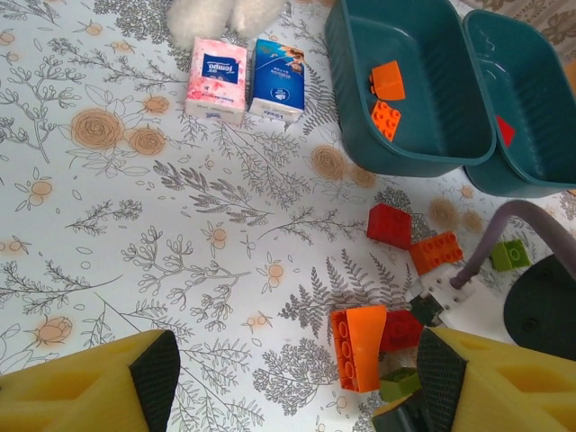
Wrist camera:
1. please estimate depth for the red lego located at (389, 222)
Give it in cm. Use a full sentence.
The camera sees the red lego located at (389, 222) at a depth of 34.3 cm.
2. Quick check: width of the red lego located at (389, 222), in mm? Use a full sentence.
The span of the red lego located at (389, 222) from edge to edge is 44 mm.
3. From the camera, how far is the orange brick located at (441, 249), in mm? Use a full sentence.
The range from the camera to the orange brick located at (441, 249) is 354 mm.
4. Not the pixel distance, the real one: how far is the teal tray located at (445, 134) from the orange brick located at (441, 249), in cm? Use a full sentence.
The estimated distance from the orange brick located at (441, 249) to the teal tray located at (445, 134) is 15.2 cm.
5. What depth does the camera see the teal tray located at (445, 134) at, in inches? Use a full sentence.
The teal tray located at (445, 134) lies at roughly 16.6 in from the camera.
